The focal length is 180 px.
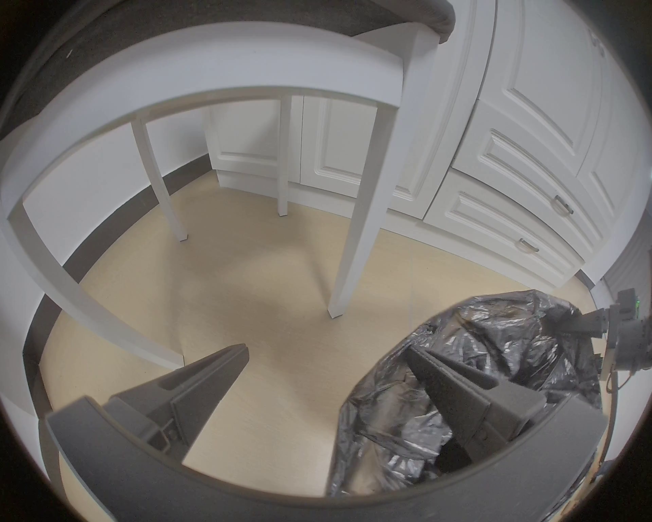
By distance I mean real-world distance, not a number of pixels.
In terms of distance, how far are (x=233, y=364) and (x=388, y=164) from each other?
17.5 cm

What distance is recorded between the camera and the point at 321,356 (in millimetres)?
302

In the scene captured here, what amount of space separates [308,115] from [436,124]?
0.317m

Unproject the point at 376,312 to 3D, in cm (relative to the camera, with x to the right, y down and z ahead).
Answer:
(11.3, 11.4, 37.3)

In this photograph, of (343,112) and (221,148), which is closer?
(343,112)

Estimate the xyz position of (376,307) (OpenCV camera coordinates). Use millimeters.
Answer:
(114, 105, 382)

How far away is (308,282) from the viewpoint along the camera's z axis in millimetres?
404

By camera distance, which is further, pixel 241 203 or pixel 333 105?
pixel 241 203

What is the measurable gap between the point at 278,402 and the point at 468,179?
64.5cm

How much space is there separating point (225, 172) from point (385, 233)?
648 millimetres

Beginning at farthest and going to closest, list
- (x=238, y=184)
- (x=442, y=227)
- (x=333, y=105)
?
1. (x=238, y=184)
2. (x=442, y=227)
3. (x=333, y=105)

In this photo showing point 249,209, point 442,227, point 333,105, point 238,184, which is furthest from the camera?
point 238,184

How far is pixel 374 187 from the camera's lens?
14.7 cm

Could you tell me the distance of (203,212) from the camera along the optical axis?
1.746 feet

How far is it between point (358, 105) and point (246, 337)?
569 millimetres

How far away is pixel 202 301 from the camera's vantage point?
1.099 ft

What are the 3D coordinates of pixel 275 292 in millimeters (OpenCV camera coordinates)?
(-110, 68, 378)

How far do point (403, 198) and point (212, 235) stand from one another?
0.570 m

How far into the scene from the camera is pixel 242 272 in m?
0.398

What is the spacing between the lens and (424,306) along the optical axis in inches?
15.54

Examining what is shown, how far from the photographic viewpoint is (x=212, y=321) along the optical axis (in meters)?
0.312

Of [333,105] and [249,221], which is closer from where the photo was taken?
[333,105]

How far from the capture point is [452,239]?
50.2cm
